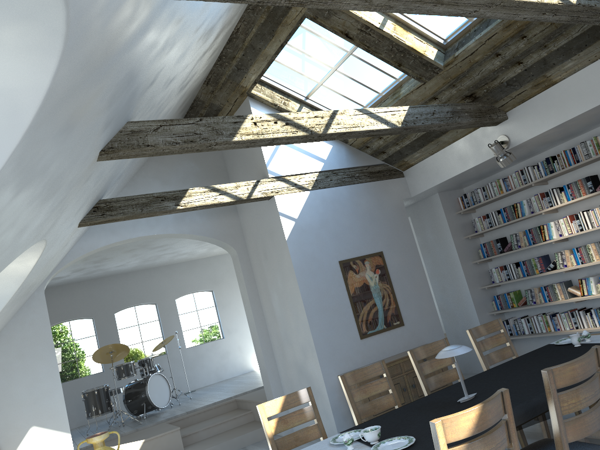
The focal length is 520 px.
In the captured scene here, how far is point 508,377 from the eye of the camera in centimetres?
376

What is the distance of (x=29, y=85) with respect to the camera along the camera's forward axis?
6.58ft

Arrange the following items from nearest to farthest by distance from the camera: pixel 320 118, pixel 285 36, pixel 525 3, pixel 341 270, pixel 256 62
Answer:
pixel 525 3
pixel 320 118
pixel 285 36
pixel 256 62
pixel 341 270

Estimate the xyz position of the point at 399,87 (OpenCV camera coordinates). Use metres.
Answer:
(1.23, -1.69, 6.40)

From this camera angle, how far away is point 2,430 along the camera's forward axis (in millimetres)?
5800

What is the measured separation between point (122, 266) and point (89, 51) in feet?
30.7

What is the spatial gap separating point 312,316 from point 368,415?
7.62ft

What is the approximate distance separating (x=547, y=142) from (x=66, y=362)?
393 inches

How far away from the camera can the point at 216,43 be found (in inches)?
211

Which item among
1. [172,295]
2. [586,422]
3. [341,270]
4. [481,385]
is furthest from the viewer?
[172,295]

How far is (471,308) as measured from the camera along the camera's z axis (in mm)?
7745

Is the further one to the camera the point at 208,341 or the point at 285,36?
the point at 208,341

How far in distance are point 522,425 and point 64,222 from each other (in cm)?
396

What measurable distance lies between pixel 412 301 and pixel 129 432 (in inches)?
187

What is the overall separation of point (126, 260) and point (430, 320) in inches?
242

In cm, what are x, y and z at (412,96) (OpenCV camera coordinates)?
(134, -153, 619)

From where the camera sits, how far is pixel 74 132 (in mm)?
2849

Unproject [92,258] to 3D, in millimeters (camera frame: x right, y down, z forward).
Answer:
(-3691, 588, 9233)

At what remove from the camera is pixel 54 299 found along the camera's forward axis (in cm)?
1105

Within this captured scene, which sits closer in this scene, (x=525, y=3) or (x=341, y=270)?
(x=525, y=3)

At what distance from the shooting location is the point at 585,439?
3.24 meters

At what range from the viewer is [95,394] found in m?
8.84

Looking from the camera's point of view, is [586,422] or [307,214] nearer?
[586,422]
